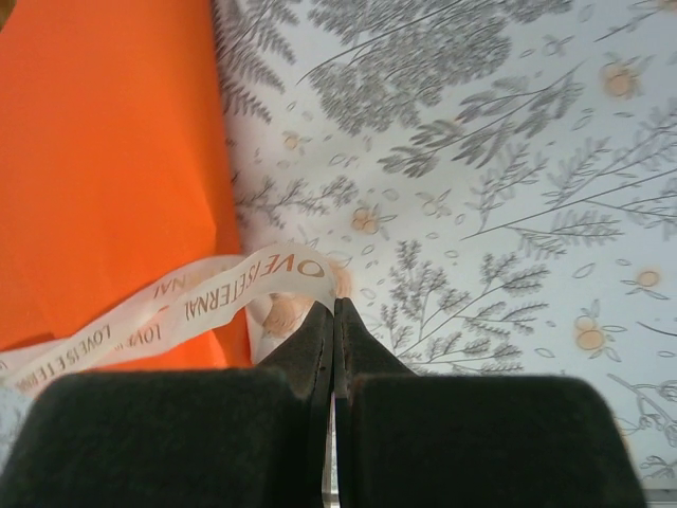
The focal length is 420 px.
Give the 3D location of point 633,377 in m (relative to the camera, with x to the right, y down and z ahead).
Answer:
(0.158, 0.067, 0.222)

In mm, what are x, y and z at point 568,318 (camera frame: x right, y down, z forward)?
(125, 36, 227)

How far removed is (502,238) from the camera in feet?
0.752

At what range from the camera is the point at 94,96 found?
0.233 m

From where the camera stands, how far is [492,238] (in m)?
0.231

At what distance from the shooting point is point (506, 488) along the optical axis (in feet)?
0.095

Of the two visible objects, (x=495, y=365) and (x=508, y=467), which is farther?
(x=495, y=365)

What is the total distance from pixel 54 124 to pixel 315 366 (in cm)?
25.3

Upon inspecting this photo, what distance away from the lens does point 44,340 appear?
300 millimetres

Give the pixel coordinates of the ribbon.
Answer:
[190, 307]

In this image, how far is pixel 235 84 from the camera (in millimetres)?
261

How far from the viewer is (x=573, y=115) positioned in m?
0.207

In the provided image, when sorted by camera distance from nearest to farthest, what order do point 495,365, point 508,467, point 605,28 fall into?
point 508,467 < point 605,28 < point 495,365

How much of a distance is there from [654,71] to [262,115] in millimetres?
207

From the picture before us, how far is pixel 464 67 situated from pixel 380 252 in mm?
112

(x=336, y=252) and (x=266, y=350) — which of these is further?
(x=266, y=350)

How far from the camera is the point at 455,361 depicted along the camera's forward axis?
252mm
